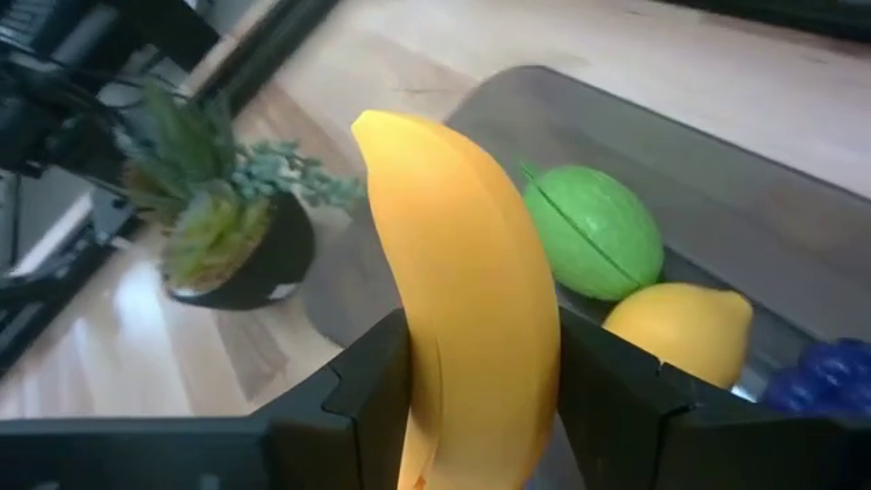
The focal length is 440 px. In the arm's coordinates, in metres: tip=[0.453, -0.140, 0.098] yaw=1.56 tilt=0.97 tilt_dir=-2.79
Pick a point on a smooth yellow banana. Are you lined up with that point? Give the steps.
Smooth yellow banana: pixel (468, 327)
Going straight down, the gripper lands at: (479, 323)
Error right in the image: about 0.007 m, ignoring height (the point only appears left of the landing spot because of the viewpoint)
Error up in the image: about -0.009 m
Image right, in the arm's axes = (cos(yaw), sin(yaw)) = (cos(1.56), sin(1.56)) = (0.011, 1.000)
Image up, in the arm's axes = (-sin(yaw), cos(yaw)) = (-1.000, 0.011)
Move = error right * image right + error up * image up = 0.007 * (0.011, 1.000) + (-0.009) * (-1.000, 0.011) = (0.009, 0.007) m
Target = tip + move = (0.453, -0.140) + (0.009, 0.007) = (0.462, -0.133) m
Length of the move = sqrt(0.009^2 + 0.007^2) = 0.011 m
Lined up (within 0.02 m)? 0.011 < 0.02, so yes
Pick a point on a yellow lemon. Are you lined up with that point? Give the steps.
Yellow lemon: pixel (679, 334)
Going straight down, the gripper lands at: (479, 323)
Error right in the image: about 0.046 m
Error up in the image: about 0.011 m, ignoring height (the point only appears below the landing spot because of the viewpoint)
Image right, in the arm's axes = (cos(yaw), sin(yaw)) = (cos(1.56), sin(1.56)) = (0.011, 1.000)
Image up, in the arm's axes = (-sin(yaw), cos(yaw)) = (-1.000, 0.011)
Move = error right * image right + error up * image up = 0.046 * (0.011, 1.000) + 0.011 * (-1.000, 0.011) = (-0.010, 0.046) m
Target = tip + move = (0.453, -0.140) + (-0.010, 0.046) = (0.443, -0.094) m
Length of the move = sqrt((-0.010)^2 + 0.046^2) = 0.047 m
Lined up (within 0.02 m)? 0.047 >= 0.02, so no
